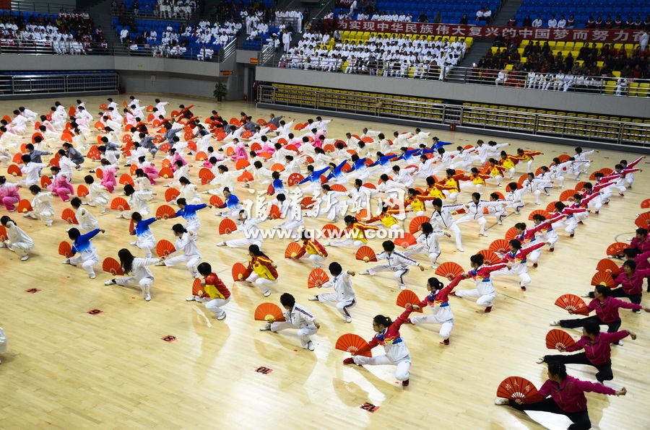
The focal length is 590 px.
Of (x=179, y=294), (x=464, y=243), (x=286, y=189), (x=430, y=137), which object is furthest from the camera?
(x=430, y=137)

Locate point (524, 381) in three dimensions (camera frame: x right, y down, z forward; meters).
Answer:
(2.08, 1.73, 6.16)

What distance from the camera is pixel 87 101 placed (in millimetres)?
28750

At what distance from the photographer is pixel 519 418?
6160mm

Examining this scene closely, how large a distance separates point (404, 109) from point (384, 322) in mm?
21521

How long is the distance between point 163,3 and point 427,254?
29.1m

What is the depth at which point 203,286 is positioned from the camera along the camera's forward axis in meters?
8.02

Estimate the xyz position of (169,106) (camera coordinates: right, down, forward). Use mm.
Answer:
(-7503, -5240, 28547)

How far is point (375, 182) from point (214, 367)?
32.9 ft

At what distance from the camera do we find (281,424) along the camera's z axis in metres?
5.88

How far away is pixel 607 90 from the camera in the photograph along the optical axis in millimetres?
22656

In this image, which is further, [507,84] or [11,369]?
[507,84]

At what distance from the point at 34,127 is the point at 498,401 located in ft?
65.2

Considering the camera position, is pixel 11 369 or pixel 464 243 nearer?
pixel 11 369

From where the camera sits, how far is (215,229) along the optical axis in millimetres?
11914

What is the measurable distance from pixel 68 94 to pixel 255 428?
28.5 meters

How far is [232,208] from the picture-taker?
39.7 feet

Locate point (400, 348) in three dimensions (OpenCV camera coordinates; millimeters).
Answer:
(869, 1535, 6820)

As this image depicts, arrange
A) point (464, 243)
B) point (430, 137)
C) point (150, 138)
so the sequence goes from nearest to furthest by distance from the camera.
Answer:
point (464, 243) → point (150, 138) → point (430, 137)

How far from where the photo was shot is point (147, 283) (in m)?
8.55

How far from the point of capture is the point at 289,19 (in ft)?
105

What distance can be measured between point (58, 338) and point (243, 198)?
285 inches

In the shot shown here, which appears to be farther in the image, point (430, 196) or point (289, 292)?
point (430, 196)
